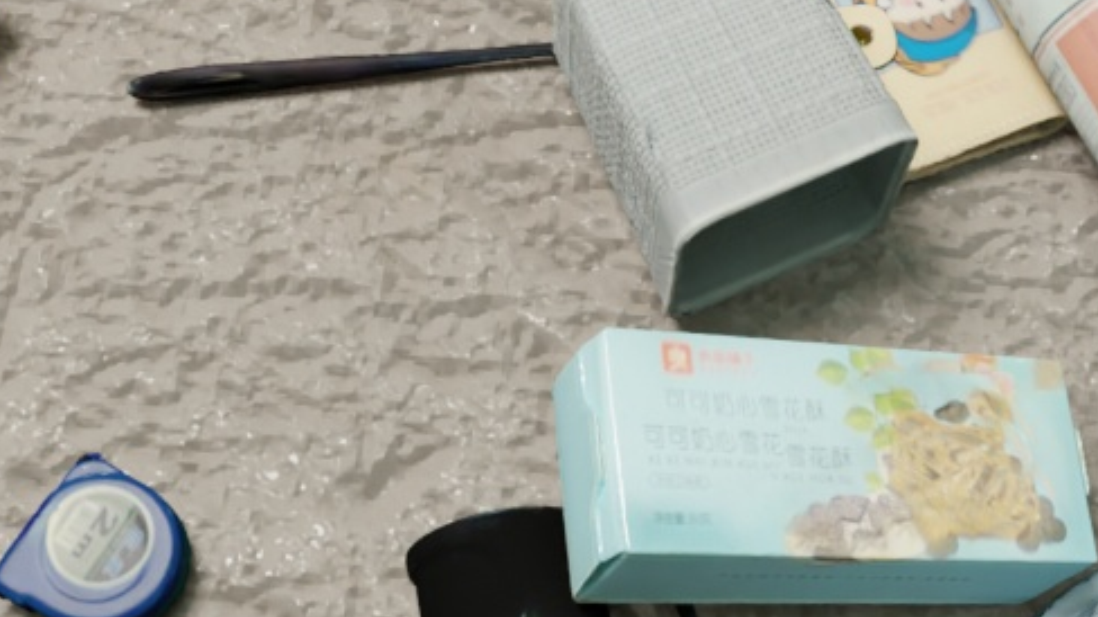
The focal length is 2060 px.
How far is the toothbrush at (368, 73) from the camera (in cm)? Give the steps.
Opposite edges: (128, 89), (555, 54)
Physical size across the line of sight ≈ 15.7 cm
Apparent size = sqrt((555 - 128)^2 + (89 - 54)^2) = 428 px
Depth = focal length * physical size / apparent size = 2060 * 15.7 / 428 = 75.6 cm
